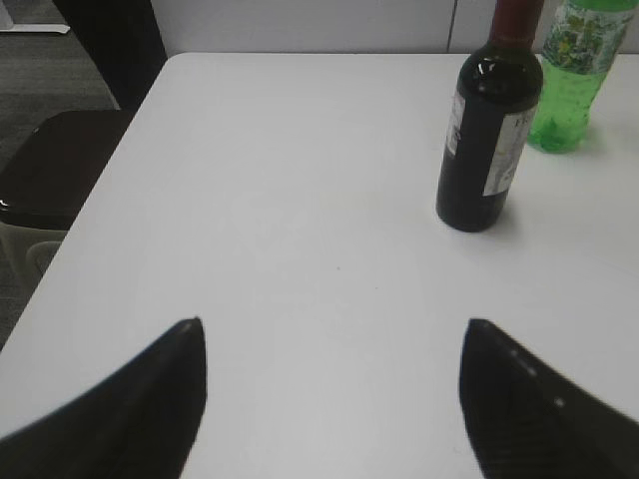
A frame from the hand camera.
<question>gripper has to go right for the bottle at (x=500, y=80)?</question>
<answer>Yes</answer>
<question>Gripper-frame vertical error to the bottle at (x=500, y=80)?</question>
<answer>You'd move 4.7 centimetres up.</answer>
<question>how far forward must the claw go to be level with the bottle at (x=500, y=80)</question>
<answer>24.3 centimetres or so.</answer>
